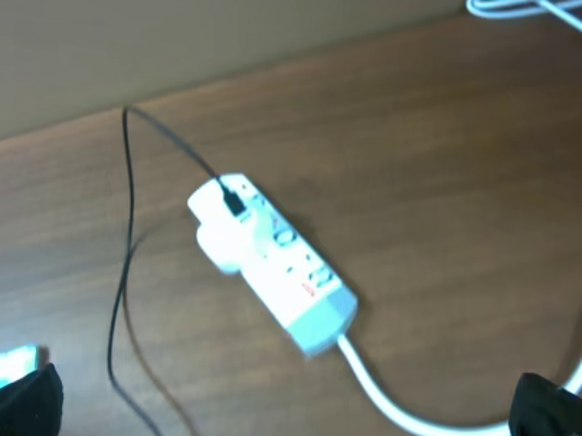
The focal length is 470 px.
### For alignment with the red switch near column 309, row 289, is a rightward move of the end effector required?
yes

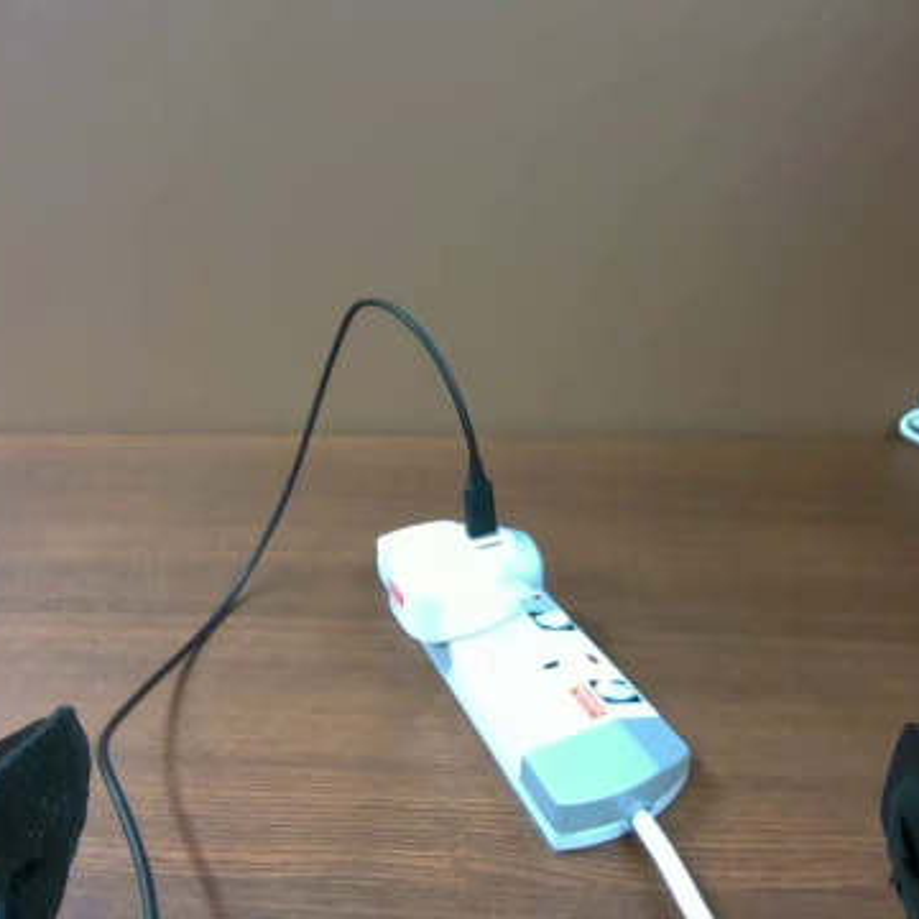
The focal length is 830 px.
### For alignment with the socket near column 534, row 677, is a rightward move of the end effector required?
yes

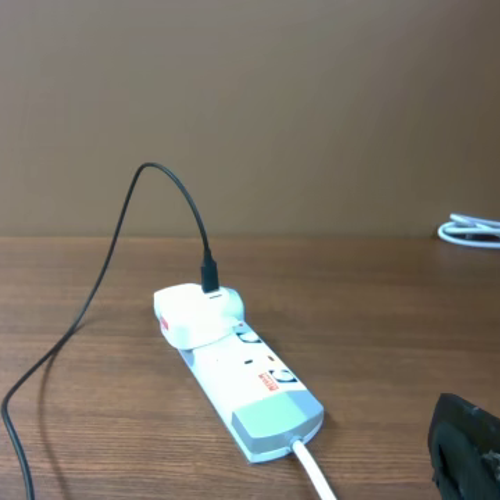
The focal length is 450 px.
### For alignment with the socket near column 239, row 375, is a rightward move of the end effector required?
yes

